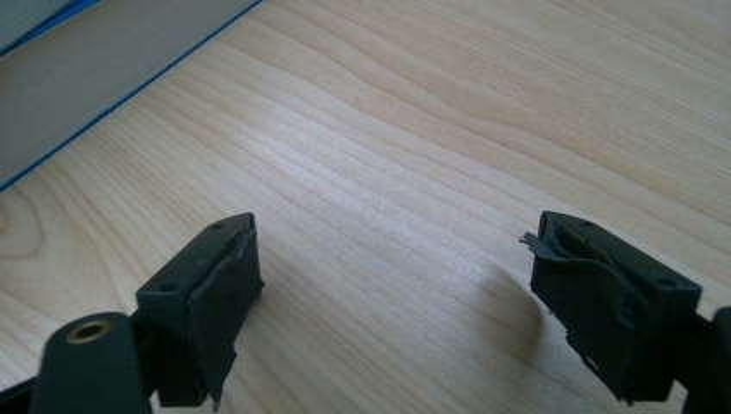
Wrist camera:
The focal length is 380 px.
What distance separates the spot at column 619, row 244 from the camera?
74 millimetres
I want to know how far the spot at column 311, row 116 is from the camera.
135 millimetres
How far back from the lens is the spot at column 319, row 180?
122 millimetres
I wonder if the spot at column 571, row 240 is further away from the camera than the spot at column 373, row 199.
no
